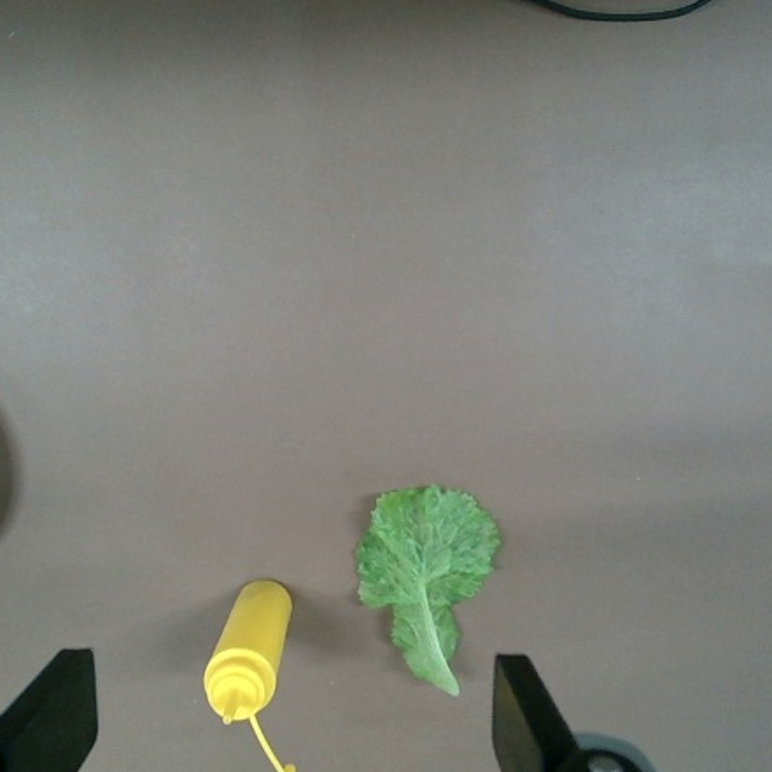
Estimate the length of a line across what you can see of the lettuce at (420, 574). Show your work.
Actual span ≈ 14.0 cm
Opposite edges: (399, 650), (444, 490)
Apparent span = √((444 - 399)² + (650 - 490)²) = 166 px
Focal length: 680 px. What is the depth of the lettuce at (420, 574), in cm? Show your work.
Distance = focal length × actual span / apparent span = 680 × 14.0 / 166 = 57.3 cm
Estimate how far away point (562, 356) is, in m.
0.547
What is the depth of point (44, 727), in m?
0.124
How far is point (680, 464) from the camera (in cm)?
55.8
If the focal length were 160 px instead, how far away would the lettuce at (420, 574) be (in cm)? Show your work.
Distance = focal length × actual span / apparent span = 160 × 14.0 / 166 = 13.5 cm
